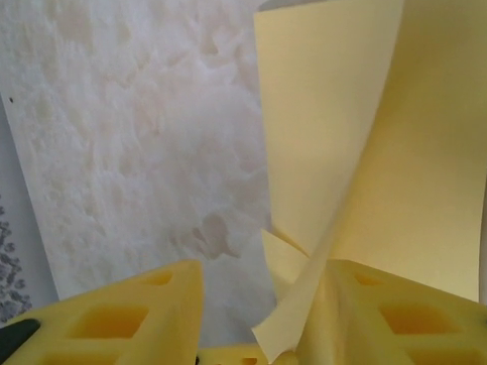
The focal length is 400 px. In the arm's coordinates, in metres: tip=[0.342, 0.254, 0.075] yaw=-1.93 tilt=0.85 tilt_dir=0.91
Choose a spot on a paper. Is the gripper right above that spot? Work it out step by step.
Paper: pixel (406, 220)
Where the gripper would land: (403, 201)
Gap right in the picture ~ 0.002 m
Gap up in the picture ~ -0.007 m
Picture right, in the arm's axes = (cos(yaw), sin(yaw)) = (cos(-1.93), sin(-1.93)) = (-0.352, -0.936)
Picture up, in the arm's axes = (-sin(yaw), cos(yaw)) = (0.936, -0.352)
Move = gap right * picture right + gap up * picture up = 0.002 * (-0.352, -0.936) + (-0.007) * (0.936, -0.352) = (-0.007, 0.001) m
Goal = tip + move = (0.342, 0.254) + (-0.007, 0.001) = (0.335, 0.255) m
Length of the move = sqrt((-0.007)**2 + 0.001**2) = 0.007 m
Lined up (within 0.02 m)? 0.007 < 0.02, so yes
